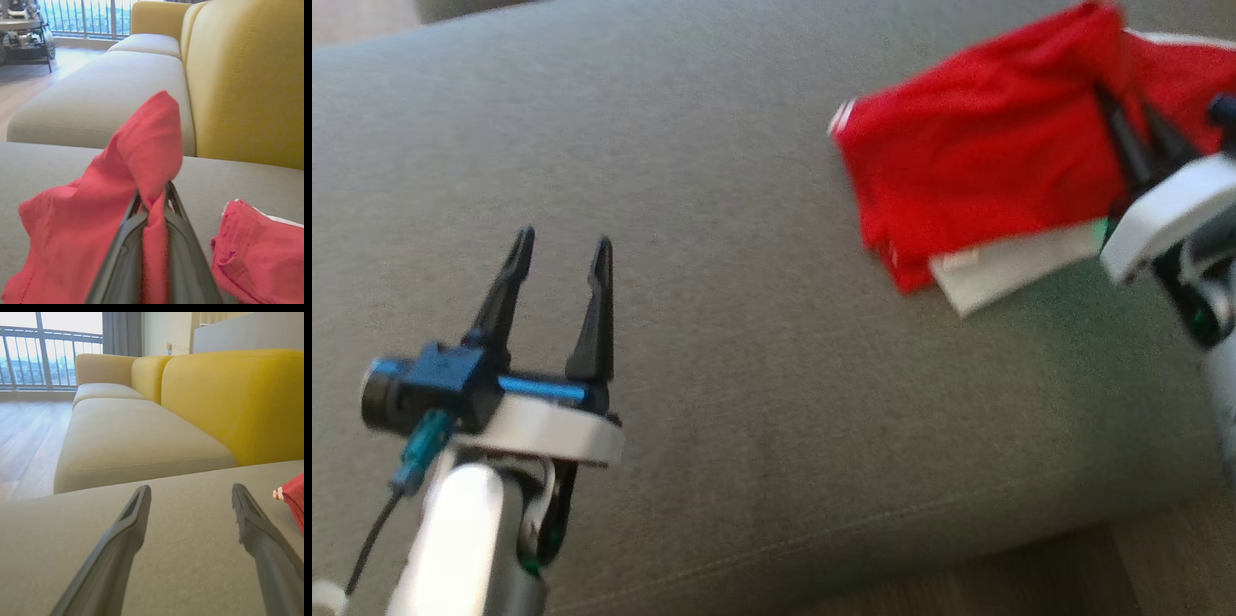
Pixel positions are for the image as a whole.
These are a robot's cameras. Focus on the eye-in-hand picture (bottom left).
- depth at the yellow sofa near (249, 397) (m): 0.666
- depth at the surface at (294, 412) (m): 0.613
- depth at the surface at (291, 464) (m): 0.523
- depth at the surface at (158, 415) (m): 1.107
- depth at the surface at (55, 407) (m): 2.934
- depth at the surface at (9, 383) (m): 3.464
